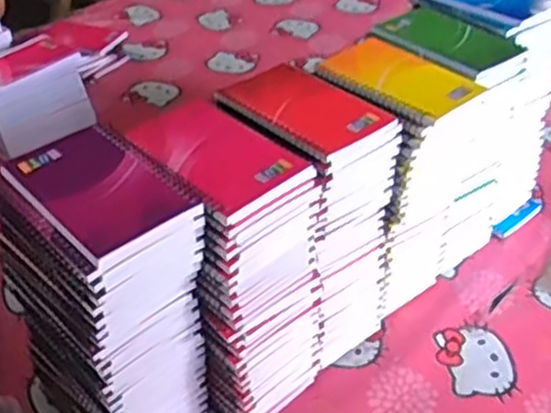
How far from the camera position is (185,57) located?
4.085 feet

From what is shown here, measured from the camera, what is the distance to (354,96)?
60.9 centimetres

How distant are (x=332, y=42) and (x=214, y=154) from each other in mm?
793

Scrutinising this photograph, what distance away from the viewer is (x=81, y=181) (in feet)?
1.653

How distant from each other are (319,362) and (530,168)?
0.365 metres

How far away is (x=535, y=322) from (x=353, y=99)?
1.095ft

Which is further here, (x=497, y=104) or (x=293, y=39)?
(x=293, y=39)

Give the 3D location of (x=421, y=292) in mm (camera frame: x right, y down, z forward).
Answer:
(157, 93, 790)

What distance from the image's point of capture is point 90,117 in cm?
103.3

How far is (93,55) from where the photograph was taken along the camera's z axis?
1.190 meters

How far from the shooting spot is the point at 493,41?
0.693 meters

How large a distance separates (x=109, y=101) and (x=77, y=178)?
0.645 metres

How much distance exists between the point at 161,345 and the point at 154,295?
0.208 ft

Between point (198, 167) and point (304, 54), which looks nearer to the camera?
point (198, 167)

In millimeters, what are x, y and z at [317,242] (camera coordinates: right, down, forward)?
(35, 30, 604)

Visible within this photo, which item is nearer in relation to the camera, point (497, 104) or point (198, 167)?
point (198, 167)

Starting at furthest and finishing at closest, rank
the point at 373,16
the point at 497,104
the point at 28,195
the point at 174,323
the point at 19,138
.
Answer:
the point at 373,16 → the point at 19,138 → the point at 497,104 → the point at 174,323 → the point at 28,195

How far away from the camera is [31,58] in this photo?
3.521 feet

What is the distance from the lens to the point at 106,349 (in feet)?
1.653

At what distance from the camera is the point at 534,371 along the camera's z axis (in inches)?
28.04

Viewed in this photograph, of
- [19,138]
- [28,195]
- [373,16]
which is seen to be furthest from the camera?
[373,16]

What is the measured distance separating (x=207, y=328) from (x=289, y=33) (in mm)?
854

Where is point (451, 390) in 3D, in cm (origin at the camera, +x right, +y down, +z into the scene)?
(16.7, 17.5, 69.9)
